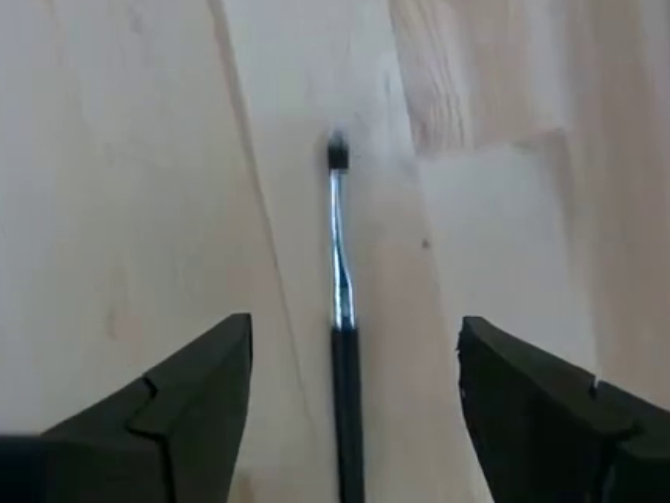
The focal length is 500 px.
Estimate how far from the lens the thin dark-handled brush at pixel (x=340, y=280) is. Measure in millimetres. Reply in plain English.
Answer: Depth: 145 mm.
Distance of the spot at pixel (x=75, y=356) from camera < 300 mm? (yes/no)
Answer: Yes
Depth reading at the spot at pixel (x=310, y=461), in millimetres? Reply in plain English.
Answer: Estimated at 151 mm.
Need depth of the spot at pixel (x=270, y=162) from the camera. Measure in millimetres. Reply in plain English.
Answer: Roughly 139 mm.
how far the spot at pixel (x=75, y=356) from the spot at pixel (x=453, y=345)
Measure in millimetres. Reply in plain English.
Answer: roughly 110 mm
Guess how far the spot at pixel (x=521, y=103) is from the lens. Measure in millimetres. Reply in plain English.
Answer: Roughly 145 mm.
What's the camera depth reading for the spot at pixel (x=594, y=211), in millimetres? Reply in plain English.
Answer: Roughly 151 mm from the viewpoint.
